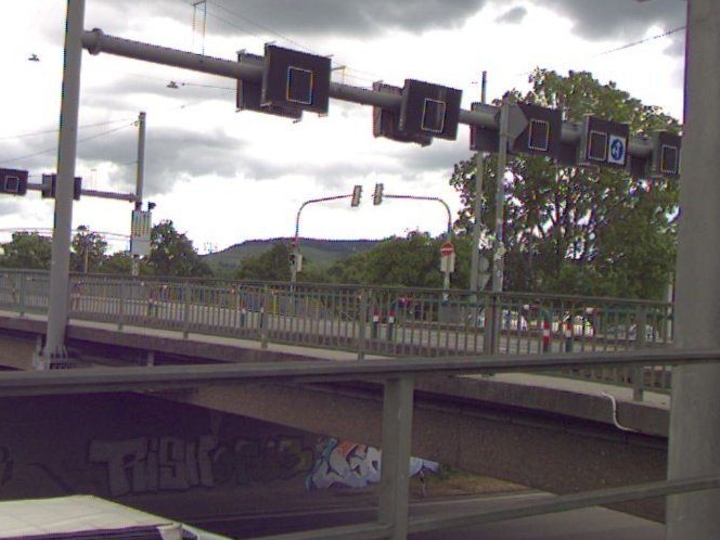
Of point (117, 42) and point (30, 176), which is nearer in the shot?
point (117, 42)

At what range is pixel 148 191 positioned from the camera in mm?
59310

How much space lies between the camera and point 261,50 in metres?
23.3

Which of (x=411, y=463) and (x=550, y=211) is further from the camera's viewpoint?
(x=550, y=211)

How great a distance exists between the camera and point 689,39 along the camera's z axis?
559 cm

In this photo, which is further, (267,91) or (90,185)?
(90,185)

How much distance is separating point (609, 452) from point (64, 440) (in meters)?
26.5

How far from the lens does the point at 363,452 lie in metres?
47.5

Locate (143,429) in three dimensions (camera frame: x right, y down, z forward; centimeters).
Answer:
(-793, 570, 3882)

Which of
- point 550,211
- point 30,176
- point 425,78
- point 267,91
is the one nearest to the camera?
point 267,91

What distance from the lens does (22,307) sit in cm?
2464

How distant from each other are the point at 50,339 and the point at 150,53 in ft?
20.0

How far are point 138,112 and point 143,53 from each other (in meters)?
38.4

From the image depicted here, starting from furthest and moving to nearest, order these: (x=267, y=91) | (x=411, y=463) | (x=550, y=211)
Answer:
(x=550, y=211)
(x=411, y=463)
(x=267, y=91)

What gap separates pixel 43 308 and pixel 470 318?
982 cm

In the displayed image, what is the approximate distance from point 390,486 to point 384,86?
22574mm

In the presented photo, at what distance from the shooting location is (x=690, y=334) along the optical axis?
5474 millimetres

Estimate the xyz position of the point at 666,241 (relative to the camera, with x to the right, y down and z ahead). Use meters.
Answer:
(1.41, -0.13, 5.56)

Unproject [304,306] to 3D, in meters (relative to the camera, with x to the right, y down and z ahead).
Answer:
(-1.01, 0.62, 18.98)

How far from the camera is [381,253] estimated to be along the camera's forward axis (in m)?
72.3

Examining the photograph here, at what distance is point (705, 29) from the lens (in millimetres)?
5512

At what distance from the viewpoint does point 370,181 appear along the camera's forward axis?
54.2 meters

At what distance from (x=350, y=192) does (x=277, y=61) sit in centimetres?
3179
